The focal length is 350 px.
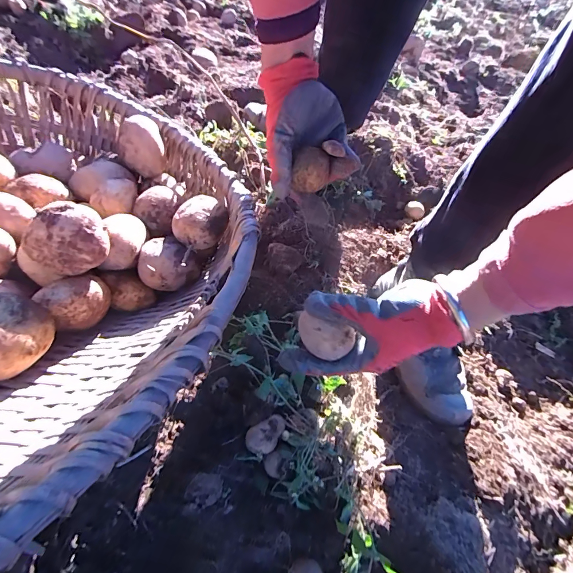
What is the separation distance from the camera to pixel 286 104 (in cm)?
35.0

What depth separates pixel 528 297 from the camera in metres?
0.230

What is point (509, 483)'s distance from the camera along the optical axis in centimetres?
34.3

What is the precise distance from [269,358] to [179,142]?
301 mm

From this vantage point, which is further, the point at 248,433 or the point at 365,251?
the point at 365,251

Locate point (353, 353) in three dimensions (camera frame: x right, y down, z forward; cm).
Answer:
(6.0, 5.9, 30.9)

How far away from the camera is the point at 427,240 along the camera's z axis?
1.394 feet

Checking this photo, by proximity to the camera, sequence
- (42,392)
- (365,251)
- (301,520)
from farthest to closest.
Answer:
(365,251) → (301,520) → (42,392)

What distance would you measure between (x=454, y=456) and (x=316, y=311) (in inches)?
9.03

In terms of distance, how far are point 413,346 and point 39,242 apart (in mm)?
320

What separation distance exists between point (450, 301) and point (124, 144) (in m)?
0.403

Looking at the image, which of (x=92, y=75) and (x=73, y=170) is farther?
(x=92, y=75)

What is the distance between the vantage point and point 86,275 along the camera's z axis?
32.5cm

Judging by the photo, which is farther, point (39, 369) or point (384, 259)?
point (384, 259)

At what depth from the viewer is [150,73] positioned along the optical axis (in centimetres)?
81.4

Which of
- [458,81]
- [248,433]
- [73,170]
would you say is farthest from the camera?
[458,81]

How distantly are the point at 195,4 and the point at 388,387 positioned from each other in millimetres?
1429

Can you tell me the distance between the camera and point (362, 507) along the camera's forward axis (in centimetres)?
31.8

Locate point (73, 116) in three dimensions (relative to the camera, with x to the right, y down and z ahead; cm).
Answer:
(-28.5, -22.8, 46.5)

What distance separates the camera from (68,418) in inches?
8.73

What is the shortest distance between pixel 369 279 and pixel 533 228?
1.039 feet

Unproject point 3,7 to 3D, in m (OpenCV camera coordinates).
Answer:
(-0.700, -0.690, 0.860)

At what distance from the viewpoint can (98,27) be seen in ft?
2.735
